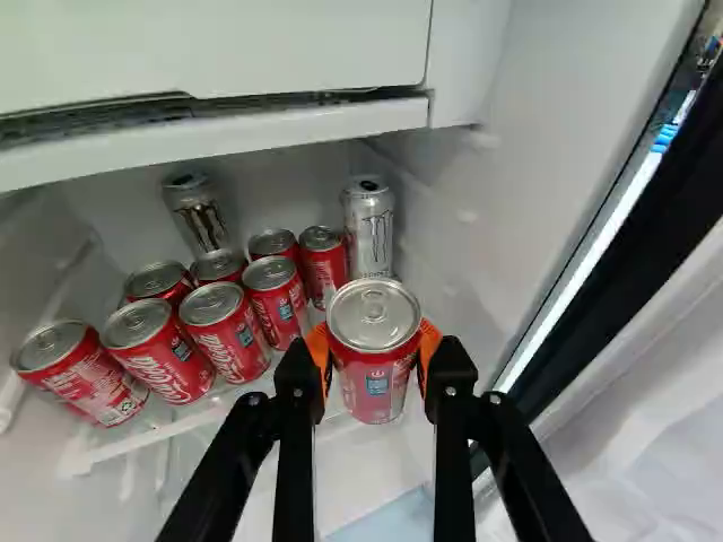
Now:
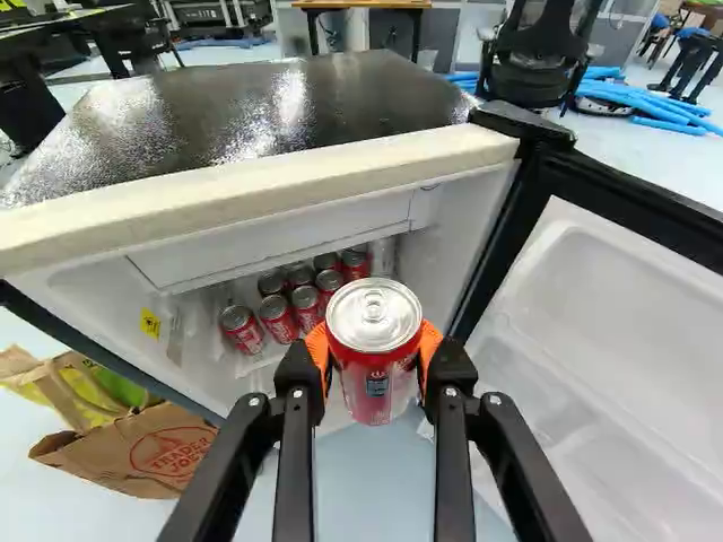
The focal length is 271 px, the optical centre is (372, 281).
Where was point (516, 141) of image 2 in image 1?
out of view
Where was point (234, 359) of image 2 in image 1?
[62, 437]
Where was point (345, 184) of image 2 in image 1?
out of view
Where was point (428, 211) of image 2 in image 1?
[472, 72]
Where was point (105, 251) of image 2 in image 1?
out of view
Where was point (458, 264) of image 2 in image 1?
[554, 192]
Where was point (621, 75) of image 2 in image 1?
hidden
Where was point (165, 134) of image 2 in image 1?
out of view
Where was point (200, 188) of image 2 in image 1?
out of view
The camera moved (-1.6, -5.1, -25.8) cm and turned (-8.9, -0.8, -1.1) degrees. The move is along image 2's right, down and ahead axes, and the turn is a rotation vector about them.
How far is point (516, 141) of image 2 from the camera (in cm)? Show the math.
Match in image 1: out of view, so can't triangulate
Depth ≈ 24.8 cm
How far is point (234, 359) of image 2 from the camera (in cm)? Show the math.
Match in image 1: (62, 437)
Lens distortion: too large to triangulate
Depth ≈ 50.5 cm
